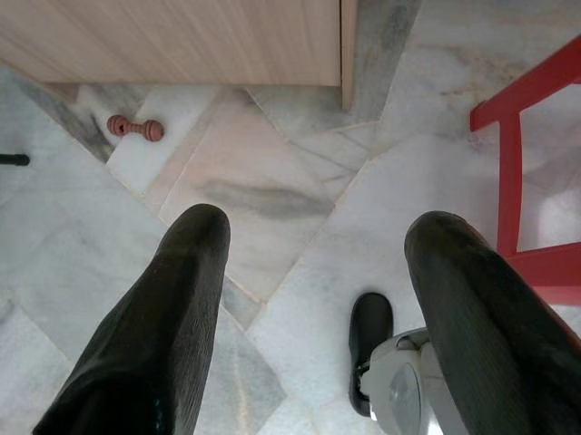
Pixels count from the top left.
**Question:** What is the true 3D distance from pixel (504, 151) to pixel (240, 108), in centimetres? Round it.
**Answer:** 47 cm

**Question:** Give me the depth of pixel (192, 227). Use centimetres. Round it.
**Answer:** 9 cm

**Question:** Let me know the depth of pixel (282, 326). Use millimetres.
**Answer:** 653 mm

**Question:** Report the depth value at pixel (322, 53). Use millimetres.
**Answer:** 504 mm

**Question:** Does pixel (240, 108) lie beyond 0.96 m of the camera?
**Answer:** No

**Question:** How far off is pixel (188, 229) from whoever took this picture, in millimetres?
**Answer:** 88 mm

